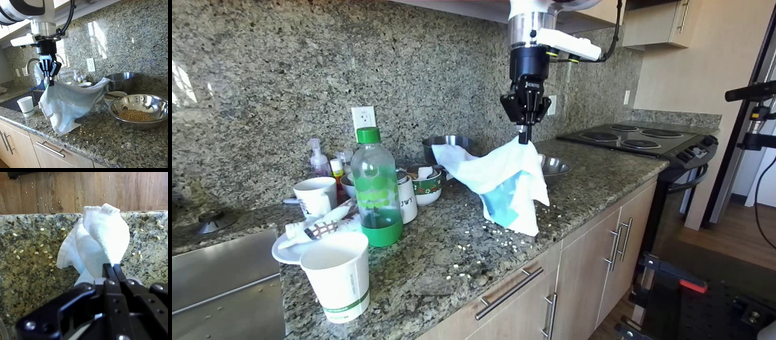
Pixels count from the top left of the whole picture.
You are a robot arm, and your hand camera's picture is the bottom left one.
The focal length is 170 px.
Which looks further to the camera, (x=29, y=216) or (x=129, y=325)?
(x=29, y=216)

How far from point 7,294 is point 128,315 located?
36.5cm

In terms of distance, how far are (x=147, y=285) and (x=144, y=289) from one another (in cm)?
33.8

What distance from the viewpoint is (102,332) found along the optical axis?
0.083 m

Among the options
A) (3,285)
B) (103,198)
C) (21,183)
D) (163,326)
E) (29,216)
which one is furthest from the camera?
(103,198)

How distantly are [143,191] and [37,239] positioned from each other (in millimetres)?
1130

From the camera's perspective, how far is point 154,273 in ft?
1.410

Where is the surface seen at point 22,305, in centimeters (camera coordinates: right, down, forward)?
(-14.4, 11.6, 40.0)

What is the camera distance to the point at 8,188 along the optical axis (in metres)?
1.134

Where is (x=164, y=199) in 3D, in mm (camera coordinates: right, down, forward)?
(598, -425, 1302)

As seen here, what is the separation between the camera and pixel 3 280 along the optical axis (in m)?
0.379

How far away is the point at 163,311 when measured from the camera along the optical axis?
9.0 centimetres

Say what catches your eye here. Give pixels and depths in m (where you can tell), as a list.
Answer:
- floor (45,195): 1.175 m
- towel (94,239)

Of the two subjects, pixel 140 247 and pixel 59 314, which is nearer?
pixel 59 314

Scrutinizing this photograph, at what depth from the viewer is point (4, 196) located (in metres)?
1.144

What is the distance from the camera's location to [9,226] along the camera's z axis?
35.2 cm

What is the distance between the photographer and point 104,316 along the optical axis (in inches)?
3.69

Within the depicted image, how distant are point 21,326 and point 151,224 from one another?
38.0cm
